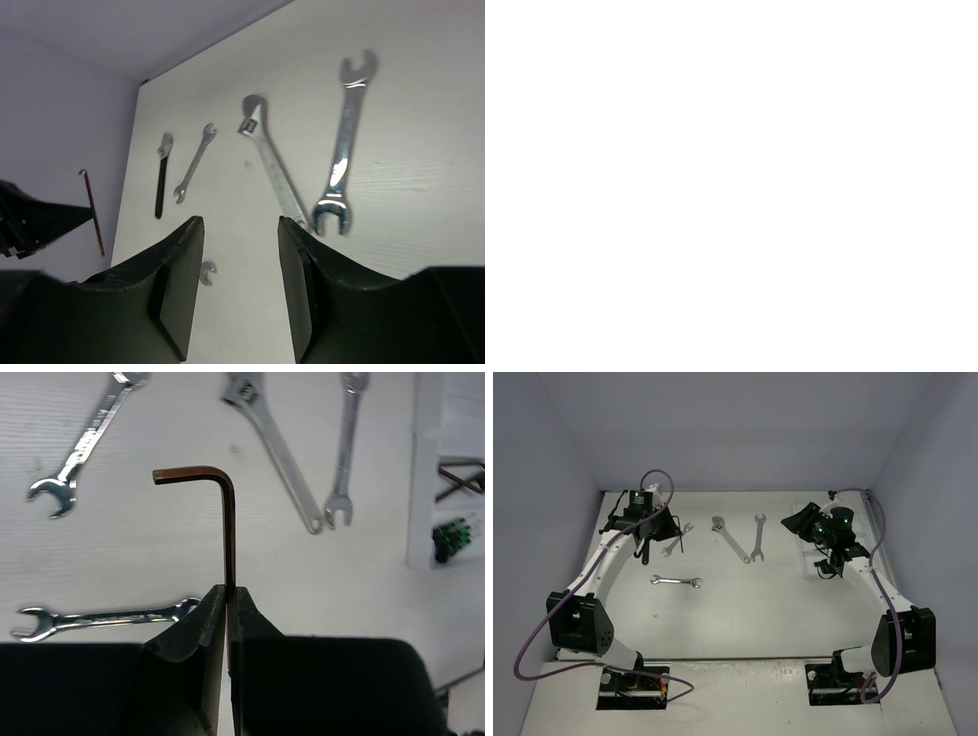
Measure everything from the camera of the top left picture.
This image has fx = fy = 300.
Is the small wrench seen at [195, 163] sitting left or right of the fingertips?

Left.

